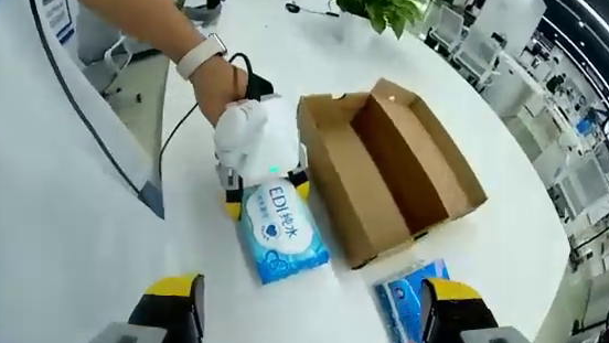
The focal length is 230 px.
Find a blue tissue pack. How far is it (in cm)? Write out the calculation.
Pixel: (284, 240)
Edge pixels: (246, 242), (311, 215)
Apparent span = √((311 − 246)² + (242 − 215)²) = 70 px
Real span ≈ 9.4 cm
Distance from the camera = focal length × real span / apparent span = 230 × 9.4 / 70 = 30.9 cm
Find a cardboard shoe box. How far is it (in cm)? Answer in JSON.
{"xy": [390, 172], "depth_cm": 43.4}
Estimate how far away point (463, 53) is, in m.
2.11
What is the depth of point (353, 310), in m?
0.30
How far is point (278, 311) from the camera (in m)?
0.29
